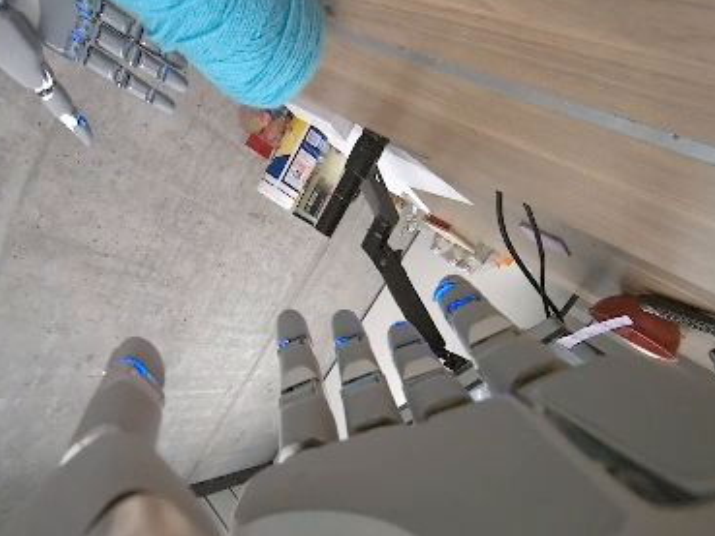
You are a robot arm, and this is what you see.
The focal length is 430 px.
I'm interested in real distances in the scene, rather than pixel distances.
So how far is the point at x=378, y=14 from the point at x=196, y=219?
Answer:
968 mm
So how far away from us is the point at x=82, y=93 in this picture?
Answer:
819 mm
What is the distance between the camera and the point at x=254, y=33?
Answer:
308 mm
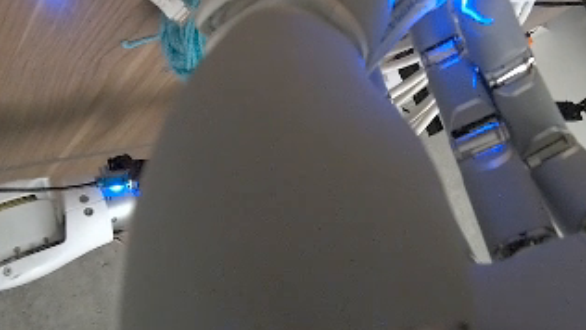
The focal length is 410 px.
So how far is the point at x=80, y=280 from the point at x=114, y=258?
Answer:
68 mm
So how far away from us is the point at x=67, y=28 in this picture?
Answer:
374 mm
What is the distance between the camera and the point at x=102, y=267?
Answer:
865 mm
